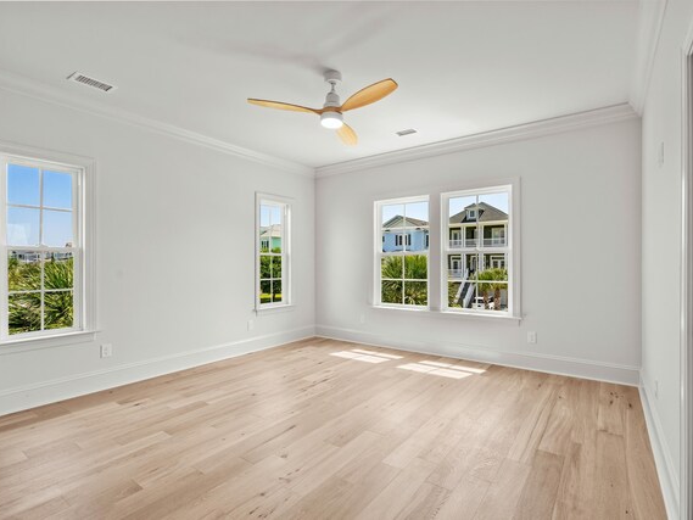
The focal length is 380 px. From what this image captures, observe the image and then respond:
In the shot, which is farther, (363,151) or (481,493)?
(363,151)

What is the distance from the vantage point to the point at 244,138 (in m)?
4.72

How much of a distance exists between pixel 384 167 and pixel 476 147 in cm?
137

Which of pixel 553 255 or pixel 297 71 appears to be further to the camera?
pixel 553 255

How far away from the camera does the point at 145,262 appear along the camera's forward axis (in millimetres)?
4147

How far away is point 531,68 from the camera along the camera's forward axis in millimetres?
2969

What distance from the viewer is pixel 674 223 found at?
1856mm

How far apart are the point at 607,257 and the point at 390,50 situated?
2.96m

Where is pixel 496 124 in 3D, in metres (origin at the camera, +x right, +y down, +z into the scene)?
(1.69, -1.52, 4.19)

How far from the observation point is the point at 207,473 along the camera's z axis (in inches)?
89.4

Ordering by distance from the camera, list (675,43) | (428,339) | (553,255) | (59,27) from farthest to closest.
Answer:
1. (428,339)
2. (553,255)
3. (59,27)
4. (675,43)

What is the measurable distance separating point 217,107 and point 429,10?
233 centimetres

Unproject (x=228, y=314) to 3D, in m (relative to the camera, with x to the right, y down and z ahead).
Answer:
(-1.52, 0.71, 4.97)

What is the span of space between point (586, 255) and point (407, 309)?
2287mm

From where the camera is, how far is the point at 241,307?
5.12m

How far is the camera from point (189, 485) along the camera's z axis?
7.05 feet

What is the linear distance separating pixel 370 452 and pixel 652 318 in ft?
7.65

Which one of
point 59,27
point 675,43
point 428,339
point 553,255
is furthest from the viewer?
point 428,339

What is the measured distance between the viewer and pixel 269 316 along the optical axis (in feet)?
18.0

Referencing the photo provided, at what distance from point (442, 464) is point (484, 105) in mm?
3197

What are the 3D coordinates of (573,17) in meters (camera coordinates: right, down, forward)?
(1.44, -1.54, 2.35)

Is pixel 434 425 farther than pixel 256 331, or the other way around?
pixel 256 331

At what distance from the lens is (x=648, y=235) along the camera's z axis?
9.84 ft
